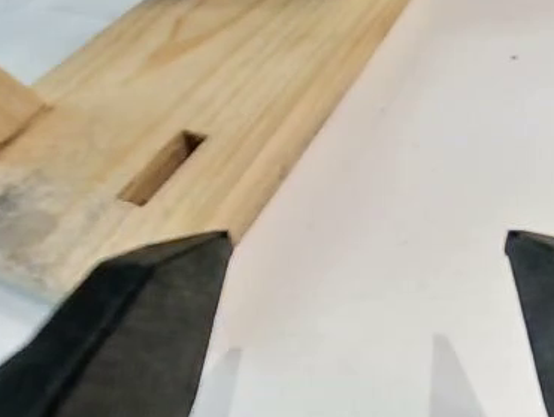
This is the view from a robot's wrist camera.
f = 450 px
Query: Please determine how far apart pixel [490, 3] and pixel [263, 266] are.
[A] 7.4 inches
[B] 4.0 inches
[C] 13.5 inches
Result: A
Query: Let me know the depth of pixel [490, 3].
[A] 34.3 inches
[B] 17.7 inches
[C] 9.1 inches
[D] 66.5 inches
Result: C
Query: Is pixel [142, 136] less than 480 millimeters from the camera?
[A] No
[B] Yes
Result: B
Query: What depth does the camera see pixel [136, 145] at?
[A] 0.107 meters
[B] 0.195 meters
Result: B
